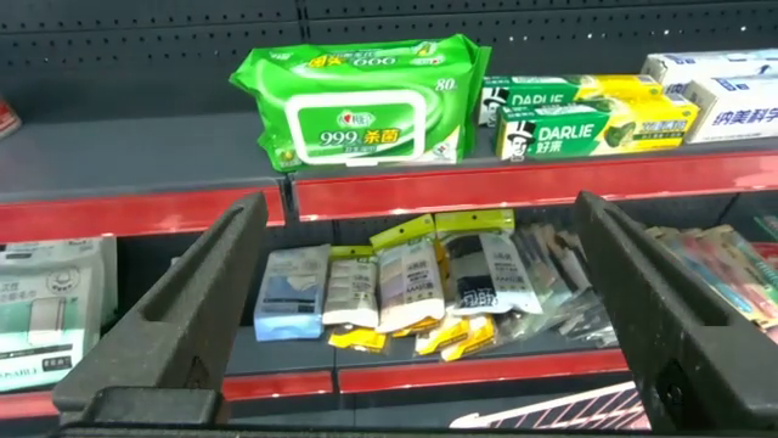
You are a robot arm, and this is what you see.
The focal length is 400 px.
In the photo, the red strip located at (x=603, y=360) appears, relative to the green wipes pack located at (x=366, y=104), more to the right.
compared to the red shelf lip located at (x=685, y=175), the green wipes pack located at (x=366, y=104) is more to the left in this shot.
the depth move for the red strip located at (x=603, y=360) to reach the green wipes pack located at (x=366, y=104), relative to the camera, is closer
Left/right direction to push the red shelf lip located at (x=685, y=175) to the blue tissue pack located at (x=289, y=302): left.
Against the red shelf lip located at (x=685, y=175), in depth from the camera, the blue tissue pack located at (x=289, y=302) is farther.
